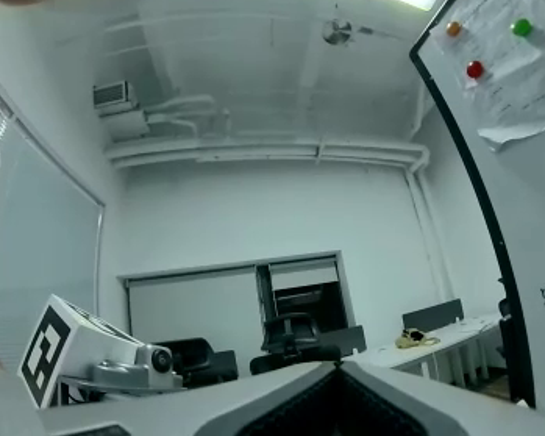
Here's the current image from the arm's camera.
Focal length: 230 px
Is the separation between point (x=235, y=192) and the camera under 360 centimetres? yes
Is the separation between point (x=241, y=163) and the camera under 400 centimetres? yes
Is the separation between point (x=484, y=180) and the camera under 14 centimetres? no
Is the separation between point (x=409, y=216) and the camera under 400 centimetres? yes
